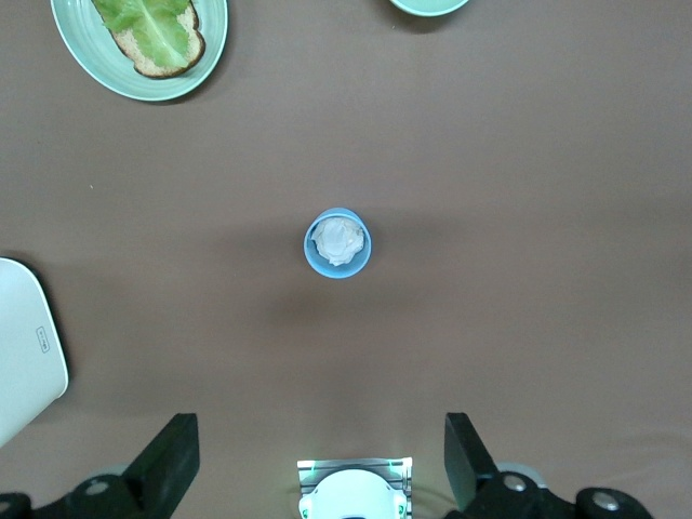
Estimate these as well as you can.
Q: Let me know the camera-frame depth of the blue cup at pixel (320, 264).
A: 52.6 centimeters
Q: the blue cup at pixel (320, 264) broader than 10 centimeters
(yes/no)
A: no
